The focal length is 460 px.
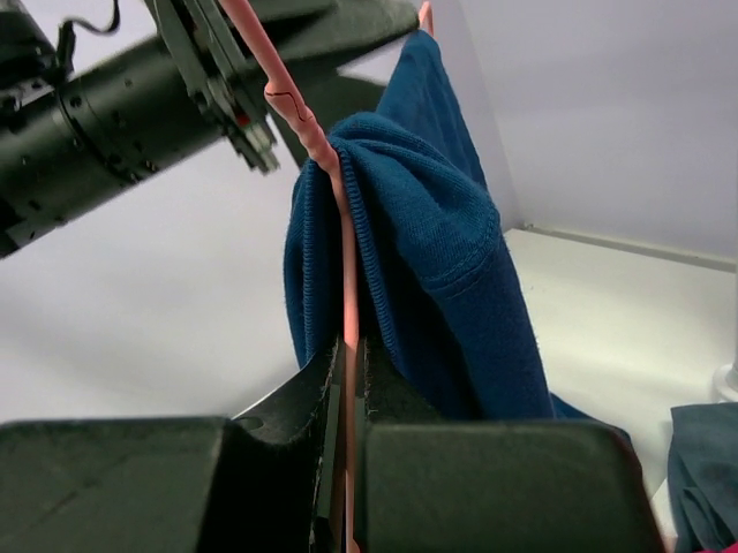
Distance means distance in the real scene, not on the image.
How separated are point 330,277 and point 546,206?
0.79 metres

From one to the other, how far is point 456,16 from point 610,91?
29.3 centimetres

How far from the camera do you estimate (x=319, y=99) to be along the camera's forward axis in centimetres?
26.3

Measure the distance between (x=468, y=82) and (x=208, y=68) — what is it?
69.2cm

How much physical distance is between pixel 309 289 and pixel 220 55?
0.361 feet

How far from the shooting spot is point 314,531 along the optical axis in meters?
0.07

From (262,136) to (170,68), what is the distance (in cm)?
5.1

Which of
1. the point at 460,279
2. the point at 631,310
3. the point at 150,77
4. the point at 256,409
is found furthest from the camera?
the point at 631,310

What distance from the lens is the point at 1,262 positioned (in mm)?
558

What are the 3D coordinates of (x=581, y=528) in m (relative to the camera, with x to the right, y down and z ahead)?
(0.014, 0.016, 0.029)

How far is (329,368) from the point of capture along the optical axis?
106mm

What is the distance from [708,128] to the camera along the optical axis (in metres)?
0.53

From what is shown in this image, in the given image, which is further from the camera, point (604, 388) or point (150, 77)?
point (604, 388)

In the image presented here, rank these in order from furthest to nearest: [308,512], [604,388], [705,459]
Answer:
[604,388], [705,459], [308,512]

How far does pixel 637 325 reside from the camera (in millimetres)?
544

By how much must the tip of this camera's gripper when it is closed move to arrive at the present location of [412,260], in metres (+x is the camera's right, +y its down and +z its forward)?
(0.017, -0.024, -0.022)

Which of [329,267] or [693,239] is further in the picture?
[693,239]

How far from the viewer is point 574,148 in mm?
710

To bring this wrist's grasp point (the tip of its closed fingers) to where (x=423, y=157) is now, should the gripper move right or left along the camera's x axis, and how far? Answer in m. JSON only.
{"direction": "right", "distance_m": 0.020}

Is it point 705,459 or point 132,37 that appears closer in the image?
point 705,459

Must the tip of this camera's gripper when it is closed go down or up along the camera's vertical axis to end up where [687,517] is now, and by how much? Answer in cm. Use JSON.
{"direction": "down", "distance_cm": 15.6}

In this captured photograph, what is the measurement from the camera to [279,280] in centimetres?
72.5

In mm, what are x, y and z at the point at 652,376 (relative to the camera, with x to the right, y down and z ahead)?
(295, 102, 475)

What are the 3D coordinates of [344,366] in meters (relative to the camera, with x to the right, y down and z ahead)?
(-0.006, 0.020, 0.107)

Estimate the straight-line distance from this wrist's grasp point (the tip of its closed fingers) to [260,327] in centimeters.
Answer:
61.0

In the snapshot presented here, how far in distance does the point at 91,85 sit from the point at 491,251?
19.8 cm

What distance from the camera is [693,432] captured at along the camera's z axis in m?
0.38
